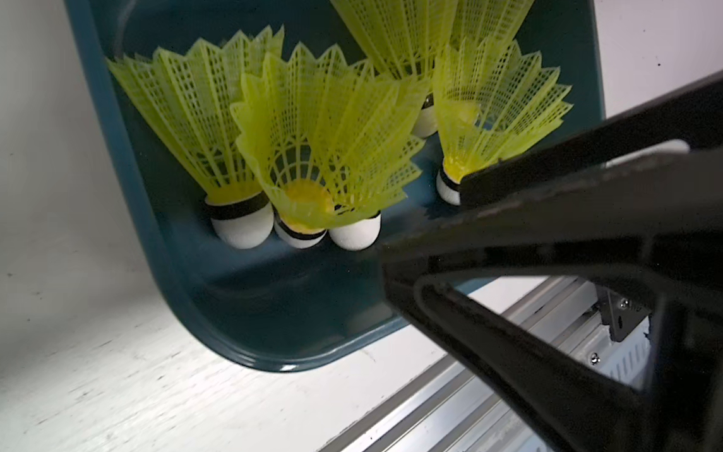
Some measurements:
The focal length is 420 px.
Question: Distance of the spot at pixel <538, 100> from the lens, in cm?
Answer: 22 centimetres

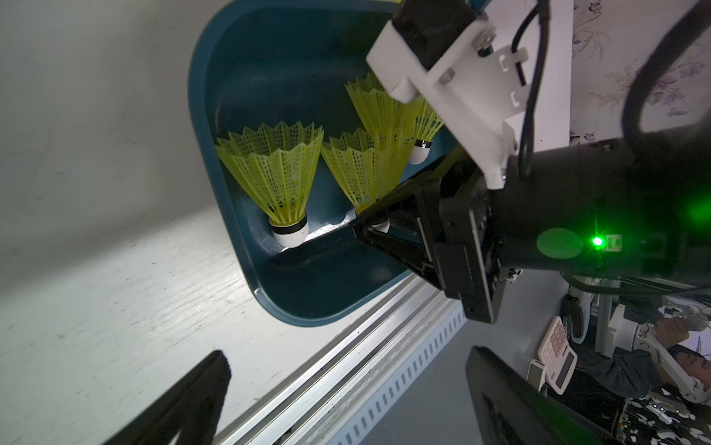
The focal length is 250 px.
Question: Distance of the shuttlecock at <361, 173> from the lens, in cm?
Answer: 17 centimetres

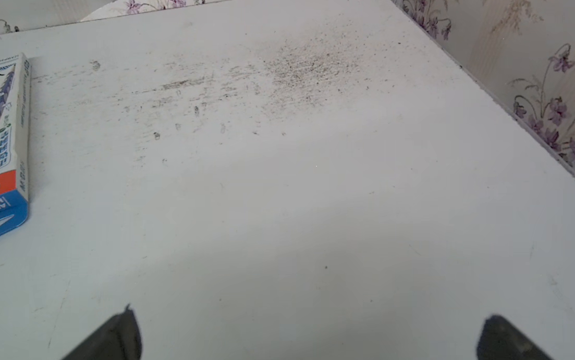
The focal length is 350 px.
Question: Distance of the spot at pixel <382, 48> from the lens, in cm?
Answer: 37 centimetres

